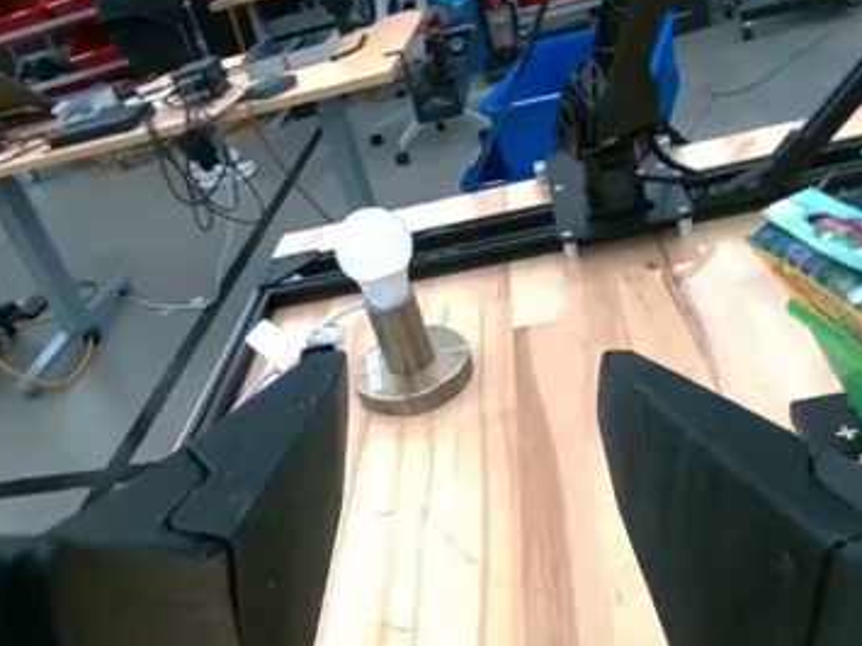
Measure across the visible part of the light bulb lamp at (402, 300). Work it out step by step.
Physical span ≈ 15.8 cm
Opposite edges: (390, 213), (419, 415)
Span in the image = √((419 − 390)² + (415 − 213)²) = 204 px
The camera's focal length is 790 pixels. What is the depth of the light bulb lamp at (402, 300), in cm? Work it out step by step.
Depth = focal length × physical span ÷ span in the image = 790 × 15.8 ÷ 204 = 61.2 cm
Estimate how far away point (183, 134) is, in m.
2.064
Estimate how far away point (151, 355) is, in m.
2.679
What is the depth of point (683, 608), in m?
0.083
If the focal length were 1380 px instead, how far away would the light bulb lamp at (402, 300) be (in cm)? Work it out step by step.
Depth = focal length × physical span ÷ span in the image = 1380 × 15.8 ÷ 204 = 106.9 cm
